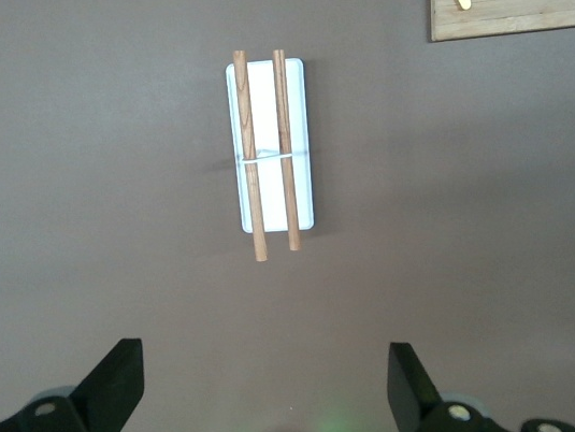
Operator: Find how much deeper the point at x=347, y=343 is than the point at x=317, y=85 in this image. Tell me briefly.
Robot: Just about 0.098 meters.
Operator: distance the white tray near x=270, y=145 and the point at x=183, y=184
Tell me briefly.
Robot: ~0.154 meters
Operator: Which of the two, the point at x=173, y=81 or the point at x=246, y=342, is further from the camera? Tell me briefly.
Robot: The point at x=246, y=342, by depth.
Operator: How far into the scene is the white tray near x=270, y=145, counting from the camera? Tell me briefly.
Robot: 0.552 meters.
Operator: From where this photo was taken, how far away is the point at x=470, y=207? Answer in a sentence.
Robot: It's roughly 0.613 meters from the lens.
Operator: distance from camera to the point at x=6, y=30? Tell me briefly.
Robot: Maybe 0.569 meters.
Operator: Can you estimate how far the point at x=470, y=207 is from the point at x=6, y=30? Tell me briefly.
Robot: 0.702 meters or so.
